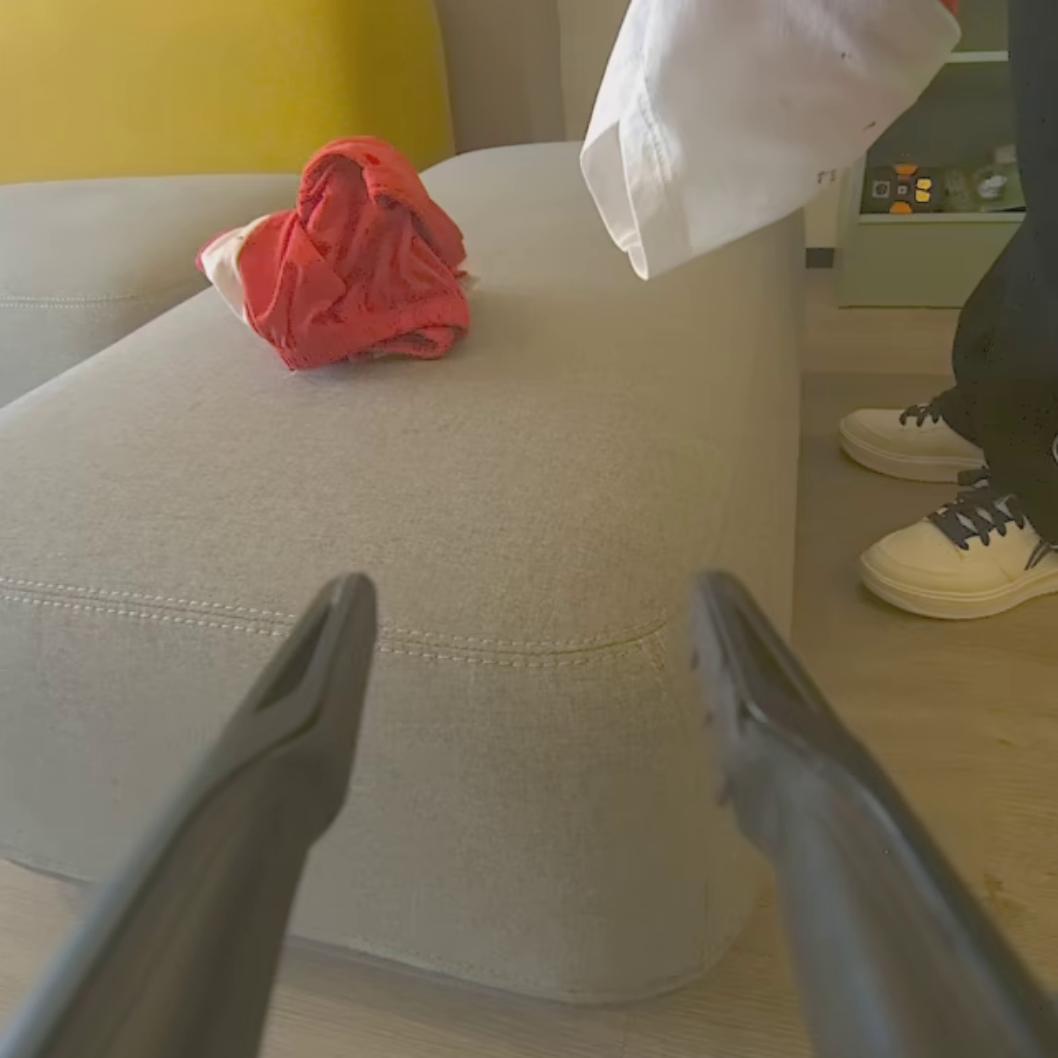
What's the garment at <336, 273>'s width (millimeters)? Just the number.
Answer:
126
